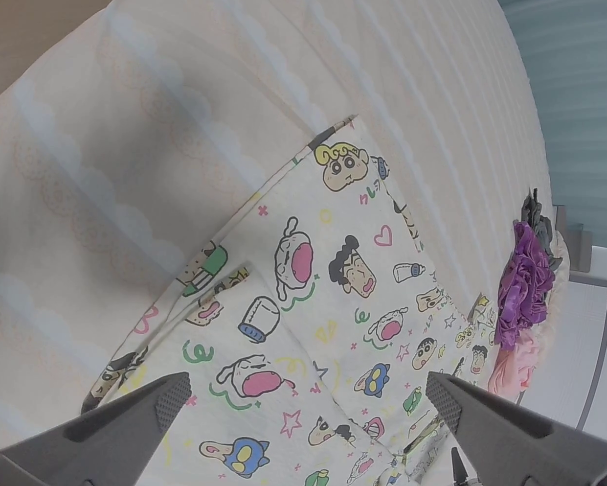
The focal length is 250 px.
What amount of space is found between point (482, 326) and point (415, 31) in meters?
0.518

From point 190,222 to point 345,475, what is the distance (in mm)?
326

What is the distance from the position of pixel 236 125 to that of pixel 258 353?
157mm

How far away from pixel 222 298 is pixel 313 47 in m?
0.214

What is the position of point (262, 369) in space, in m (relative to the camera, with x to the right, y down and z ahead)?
(-0.030, 0.091, 0.168)

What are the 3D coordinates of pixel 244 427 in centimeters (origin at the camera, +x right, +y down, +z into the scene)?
(-4.3, 13.2, 15.4)

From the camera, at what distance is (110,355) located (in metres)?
0.122

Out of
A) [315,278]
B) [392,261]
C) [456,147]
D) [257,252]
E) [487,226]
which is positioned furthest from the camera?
[487,226]

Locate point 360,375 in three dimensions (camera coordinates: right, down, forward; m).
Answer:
(0.059, 0.137, 0.240)

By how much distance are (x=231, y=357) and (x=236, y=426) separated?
0.175 feet

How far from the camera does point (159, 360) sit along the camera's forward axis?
5.06 inches

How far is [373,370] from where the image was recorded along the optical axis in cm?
25.1

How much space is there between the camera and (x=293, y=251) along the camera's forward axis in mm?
189

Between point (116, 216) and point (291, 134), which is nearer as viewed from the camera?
point (116, 216)

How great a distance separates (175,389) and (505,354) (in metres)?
0.841

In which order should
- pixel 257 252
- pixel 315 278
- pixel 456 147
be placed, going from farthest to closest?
1. pixel 456 147
2. pixel 315 278
3. pixel 257 252

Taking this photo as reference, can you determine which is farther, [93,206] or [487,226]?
[487,226]

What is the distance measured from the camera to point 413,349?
0.293 meters

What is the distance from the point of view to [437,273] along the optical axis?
30.7cm

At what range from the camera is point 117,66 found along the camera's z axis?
0.379 feet

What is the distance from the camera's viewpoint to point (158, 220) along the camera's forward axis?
0.455 ft

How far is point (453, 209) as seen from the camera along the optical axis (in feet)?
1.058

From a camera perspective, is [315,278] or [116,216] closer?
[116,216]
